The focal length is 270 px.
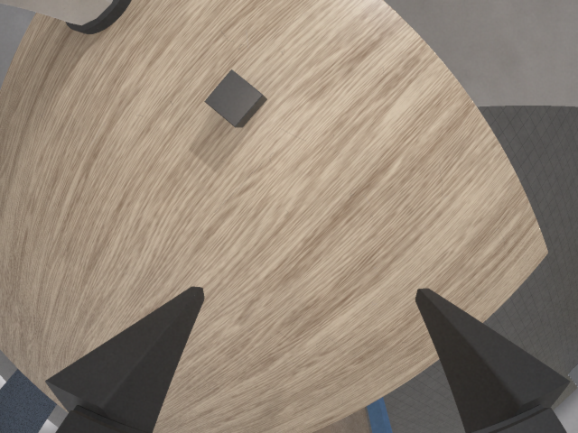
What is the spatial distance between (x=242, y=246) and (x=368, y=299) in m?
0.142

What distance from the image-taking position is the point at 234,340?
29.3 cm

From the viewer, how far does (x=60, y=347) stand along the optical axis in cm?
33.2

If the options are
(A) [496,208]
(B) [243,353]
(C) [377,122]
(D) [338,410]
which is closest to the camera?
(C) [377,122]

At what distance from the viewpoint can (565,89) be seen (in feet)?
1.018

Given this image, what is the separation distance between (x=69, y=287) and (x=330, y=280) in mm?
346

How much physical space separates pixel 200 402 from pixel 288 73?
45.4 centimetres

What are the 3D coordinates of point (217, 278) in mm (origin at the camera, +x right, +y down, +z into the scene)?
(-73, 63, 266)

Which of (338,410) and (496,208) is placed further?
(338,410)

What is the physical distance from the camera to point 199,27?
19.1cm

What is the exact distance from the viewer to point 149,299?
27.9cm

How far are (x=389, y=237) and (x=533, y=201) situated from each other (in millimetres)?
1138

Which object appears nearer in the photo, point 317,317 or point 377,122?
point 377,122

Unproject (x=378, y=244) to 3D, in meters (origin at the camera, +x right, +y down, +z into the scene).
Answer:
(0.086, 0.026, 0.250)

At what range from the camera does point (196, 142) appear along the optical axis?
22.4cm

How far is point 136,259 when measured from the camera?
26.3 centimetres

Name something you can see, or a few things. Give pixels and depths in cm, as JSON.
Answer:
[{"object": "cube", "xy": [236, 99], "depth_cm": 18.3}]

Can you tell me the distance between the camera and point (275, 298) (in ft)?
0.891
